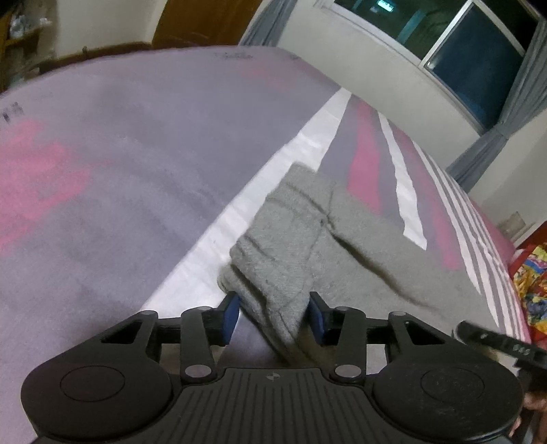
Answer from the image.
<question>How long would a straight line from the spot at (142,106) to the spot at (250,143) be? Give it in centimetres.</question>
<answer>around 12.9 centimetres</answer>
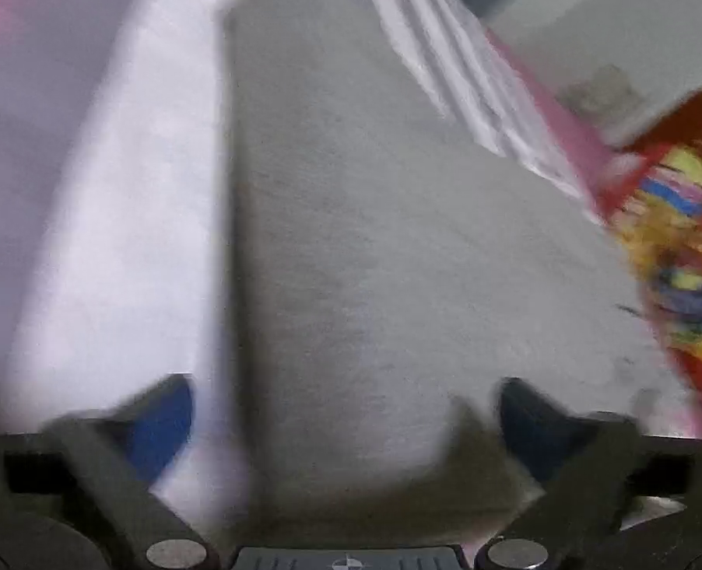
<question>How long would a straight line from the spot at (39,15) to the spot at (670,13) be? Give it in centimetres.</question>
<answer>around 203.8 centimetres</answer>
